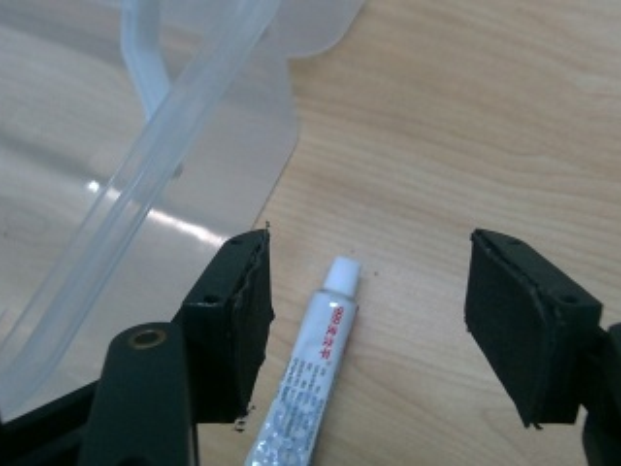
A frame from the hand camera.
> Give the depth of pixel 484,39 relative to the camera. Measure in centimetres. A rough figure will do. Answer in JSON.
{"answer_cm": 24}
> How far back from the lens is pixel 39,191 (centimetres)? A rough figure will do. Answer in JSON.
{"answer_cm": 24}
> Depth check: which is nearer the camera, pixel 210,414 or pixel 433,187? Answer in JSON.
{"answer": "pixel 210,414"}
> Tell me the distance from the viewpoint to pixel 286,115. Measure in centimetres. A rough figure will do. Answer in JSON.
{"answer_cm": 24}
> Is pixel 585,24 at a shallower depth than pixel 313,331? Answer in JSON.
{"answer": false}
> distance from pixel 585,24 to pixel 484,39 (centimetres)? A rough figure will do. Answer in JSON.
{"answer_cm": 6}
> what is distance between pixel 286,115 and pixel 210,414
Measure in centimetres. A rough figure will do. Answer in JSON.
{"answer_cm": 19}
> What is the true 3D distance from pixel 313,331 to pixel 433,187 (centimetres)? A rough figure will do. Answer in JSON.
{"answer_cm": 10}
